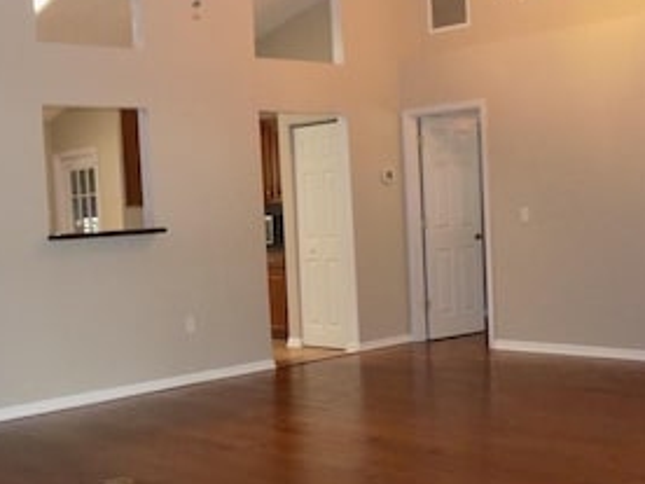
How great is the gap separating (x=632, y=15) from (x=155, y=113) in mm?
3464

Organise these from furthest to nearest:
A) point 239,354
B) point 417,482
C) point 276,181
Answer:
1. point 276,181
2. point 239,354
3. point 417,482

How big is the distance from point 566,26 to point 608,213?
1446mm

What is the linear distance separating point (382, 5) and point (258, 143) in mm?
1852

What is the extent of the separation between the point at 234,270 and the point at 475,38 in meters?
2.81

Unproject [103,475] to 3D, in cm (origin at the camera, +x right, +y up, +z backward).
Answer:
(-105, -112, -462)

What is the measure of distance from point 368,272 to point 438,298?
87 cm

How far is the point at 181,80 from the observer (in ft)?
22.9

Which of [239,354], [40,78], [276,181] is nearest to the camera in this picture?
[40,78]

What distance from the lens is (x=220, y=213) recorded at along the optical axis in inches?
284

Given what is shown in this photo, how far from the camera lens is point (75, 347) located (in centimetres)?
633

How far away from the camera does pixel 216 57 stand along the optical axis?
720cm

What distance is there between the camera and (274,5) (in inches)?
353

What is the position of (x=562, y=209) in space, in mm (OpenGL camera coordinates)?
(1812, 245, -7823)

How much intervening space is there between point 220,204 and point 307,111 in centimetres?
119

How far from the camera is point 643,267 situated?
7423mm

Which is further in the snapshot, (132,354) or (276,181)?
(276,181)

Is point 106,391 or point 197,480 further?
point 106,391

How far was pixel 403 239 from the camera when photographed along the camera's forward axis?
863cm

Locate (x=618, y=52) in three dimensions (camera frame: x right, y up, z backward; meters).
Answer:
(2.10, 1.36, -7.43)

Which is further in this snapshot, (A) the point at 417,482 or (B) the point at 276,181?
(B) the point at 276,181

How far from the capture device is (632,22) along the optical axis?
7.34 metres

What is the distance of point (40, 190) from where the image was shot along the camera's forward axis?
611 cm
